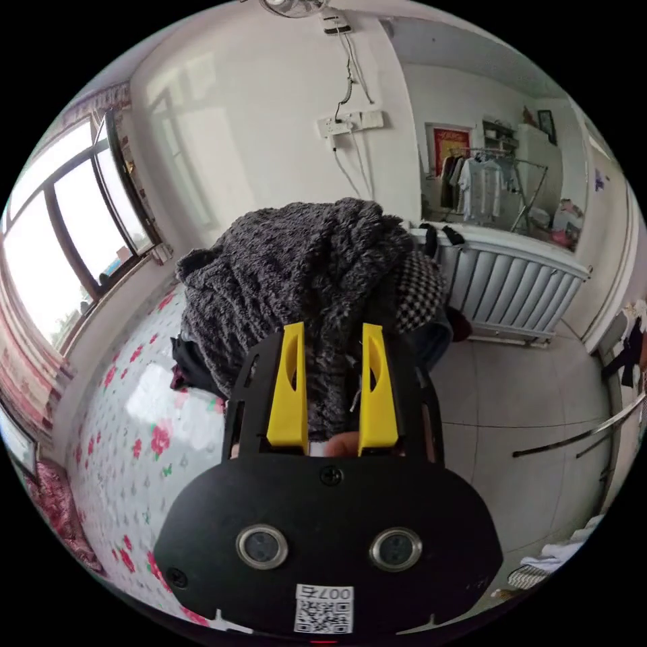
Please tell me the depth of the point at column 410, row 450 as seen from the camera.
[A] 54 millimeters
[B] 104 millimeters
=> A
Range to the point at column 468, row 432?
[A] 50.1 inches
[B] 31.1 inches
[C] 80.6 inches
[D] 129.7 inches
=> B
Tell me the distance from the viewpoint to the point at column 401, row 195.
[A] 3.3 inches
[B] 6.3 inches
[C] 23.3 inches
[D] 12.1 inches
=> C
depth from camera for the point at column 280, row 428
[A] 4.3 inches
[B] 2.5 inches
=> B
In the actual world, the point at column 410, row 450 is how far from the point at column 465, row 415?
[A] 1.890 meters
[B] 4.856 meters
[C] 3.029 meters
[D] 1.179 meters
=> D
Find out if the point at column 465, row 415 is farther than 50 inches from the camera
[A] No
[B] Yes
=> A
